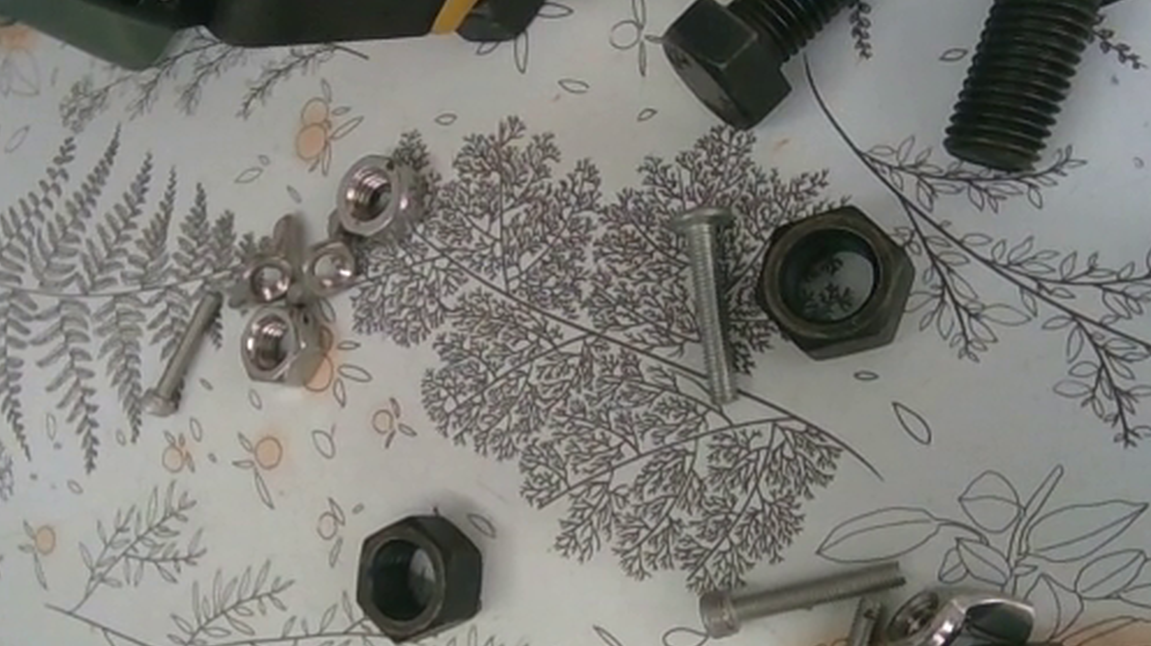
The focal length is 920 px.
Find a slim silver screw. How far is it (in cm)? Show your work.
Location: (700, 225)
Opposite edges: (702, 209), (707, 385)
Size in pixels = √((707 − 702)² + (385 − 209)²) = 176 px
True size ≈ 3.3 cm
Distance = focal length × true size ÷ size in pixels = 920 × 3.3 ÷ 176 = 17.2 cm
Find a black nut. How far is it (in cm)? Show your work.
Location: (830, 325)
Opposite edges: (763, 306), (911, 262)
Size in pixels = √((911 − 763)² + (306 − 262)²) = 154 px
True size ≈ 2.5 cm
Distance = focal length × true size ÷ size in pixels = 920 × 2.5 ÷ 154 = 14.9 cm
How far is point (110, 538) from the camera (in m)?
0.250
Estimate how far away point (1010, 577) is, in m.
0.148
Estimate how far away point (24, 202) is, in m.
0.290
